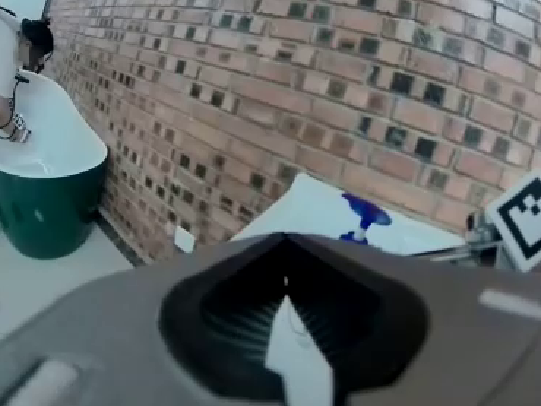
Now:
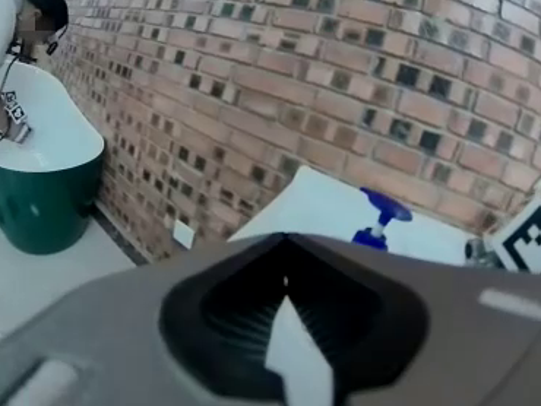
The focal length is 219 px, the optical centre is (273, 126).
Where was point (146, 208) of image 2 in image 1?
[148, 214]
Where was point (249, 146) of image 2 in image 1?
[248, 154]
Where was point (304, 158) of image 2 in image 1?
[302, 166]
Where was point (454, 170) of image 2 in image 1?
[450, 176]
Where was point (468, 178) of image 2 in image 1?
[465, 185]
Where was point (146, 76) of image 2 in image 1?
[148, 85]
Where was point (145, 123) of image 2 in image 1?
[147, 131]
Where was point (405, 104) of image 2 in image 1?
[400, 112]
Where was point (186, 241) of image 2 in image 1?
[187, 247]
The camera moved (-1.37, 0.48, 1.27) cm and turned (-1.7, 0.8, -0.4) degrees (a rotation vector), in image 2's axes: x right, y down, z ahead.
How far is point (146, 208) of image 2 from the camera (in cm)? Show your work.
In image 1: (148, 214)
Lens distortion: too large to triangulate
Estimated depth: about 79.7 cm
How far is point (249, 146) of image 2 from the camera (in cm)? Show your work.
In image 1: (248, 154)
Lens distortion: small
Without the rotation = (248, 154) rotated by (1.7, -0.8, 0.4) degrees = (245, 147)
Parallax in x = 245 - 249 = -4 px, too small to triangulate
Estimated depth: about 59.7 cm
